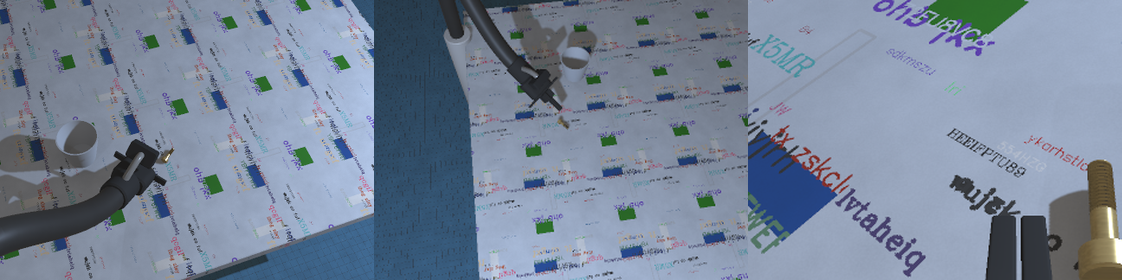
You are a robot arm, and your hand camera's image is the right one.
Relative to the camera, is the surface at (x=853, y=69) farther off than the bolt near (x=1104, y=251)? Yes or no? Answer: yes
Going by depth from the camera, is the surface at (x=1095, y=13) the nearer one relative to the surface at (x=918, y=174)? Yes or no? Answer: no
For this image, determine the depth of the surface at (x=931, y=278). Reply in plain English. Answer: Maybe 0.15 meters.
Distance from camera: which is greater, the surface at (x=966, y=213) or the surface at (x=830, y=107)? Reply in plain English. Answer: The farther one is the surface at (x=830, y=107).
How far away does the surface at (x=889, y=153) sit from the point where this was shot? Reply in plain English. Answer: Maybe 0.19 meters.
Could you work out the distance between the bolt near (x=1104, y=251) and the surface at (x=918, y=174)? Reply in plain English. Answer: Roughly 0.08 meters in a straight line.
